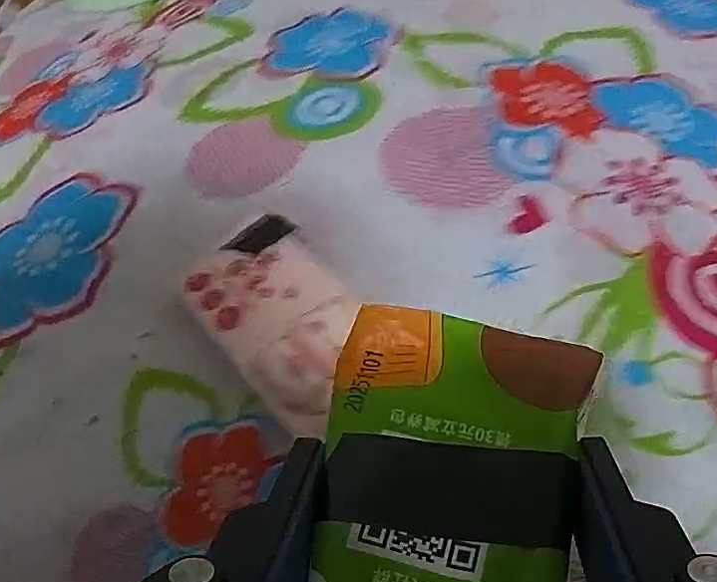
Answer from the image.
Depth comparison of pixel (144, 221) and pixel (190, 119): the farther is pixel (190, 119).
From the look of it, pixel (327, 127) is 258 millimetres from the camera.
distance from pixel (327, 127) to pixel (84, 500) is roughly 176 millimetres
Comparing pixel (84, 500) and pixel (38, 139), the more distant object is pixel (38, 139).
